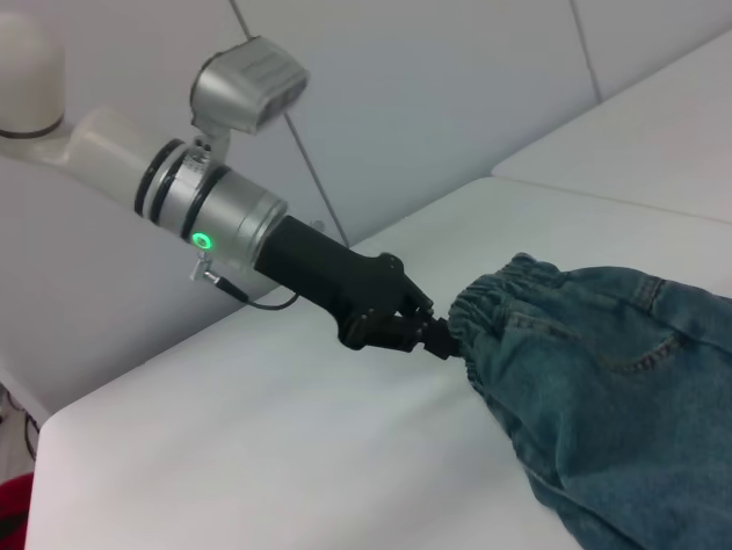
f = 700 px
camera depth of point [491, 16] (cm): 84.3
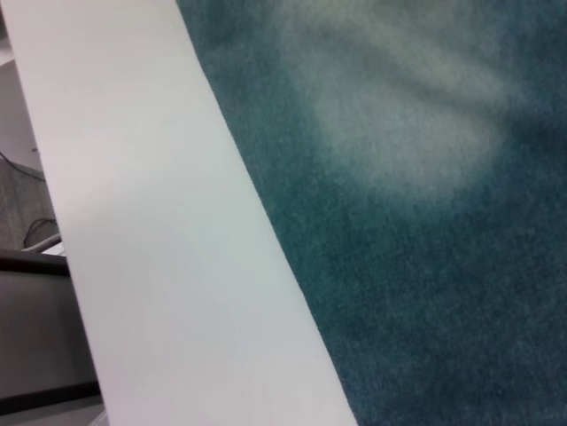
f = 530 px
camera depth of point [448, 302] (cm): 20.7
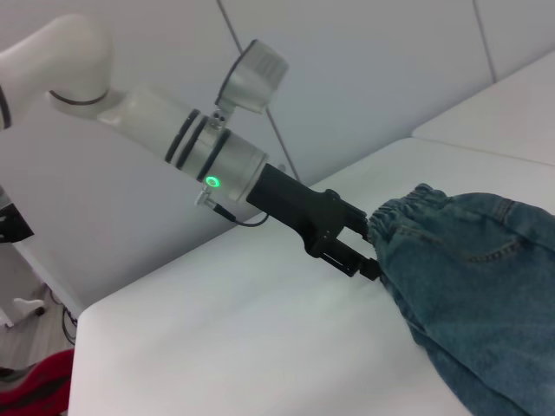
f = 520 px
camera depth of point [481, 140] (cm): 74.5
